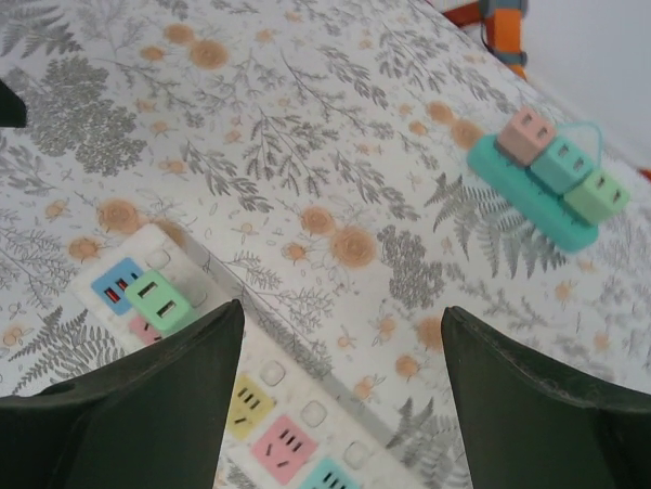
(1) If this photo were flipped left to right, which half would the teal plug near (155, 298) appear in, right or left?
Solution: right
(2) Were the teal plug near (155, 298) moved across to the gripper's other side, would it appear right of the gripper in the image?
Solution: yes
